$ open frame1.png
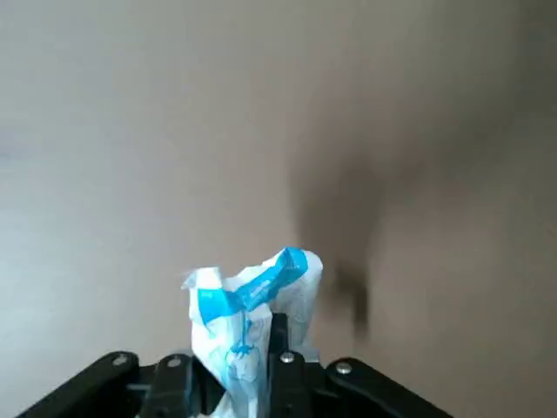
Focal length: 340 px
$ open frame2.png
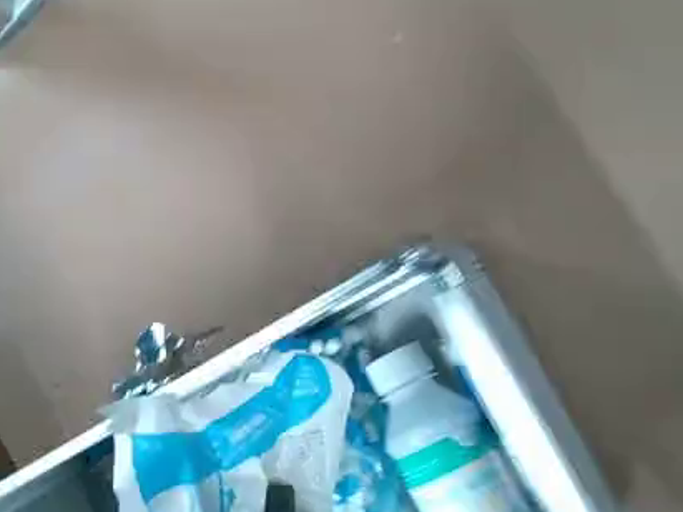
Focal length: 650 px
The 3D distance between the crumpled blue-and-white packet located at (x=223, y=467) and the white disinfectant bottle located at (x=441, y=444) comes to 0.168m.
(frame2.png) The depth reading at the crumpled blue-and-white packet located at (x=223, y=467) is 0.129m.
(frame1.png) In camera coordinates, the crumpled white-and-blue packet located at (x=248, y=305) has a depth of 0.115m.
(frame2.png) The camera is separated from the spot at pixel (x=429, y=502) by 0.277m.
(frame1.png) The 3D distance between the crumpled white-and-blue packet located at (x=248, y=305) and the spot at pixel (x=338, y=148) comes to 0.107m.
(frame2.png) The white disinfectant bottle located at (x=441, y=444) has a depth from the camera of 0.279m.
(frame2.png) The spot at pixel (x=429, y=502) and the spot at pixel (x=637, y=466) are 0.104m apart.
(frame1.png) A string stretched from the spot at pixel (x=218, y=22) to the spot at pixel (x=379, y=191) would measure 0.124m.
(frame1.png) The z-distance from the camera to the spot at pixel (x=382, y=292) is 0.209m.
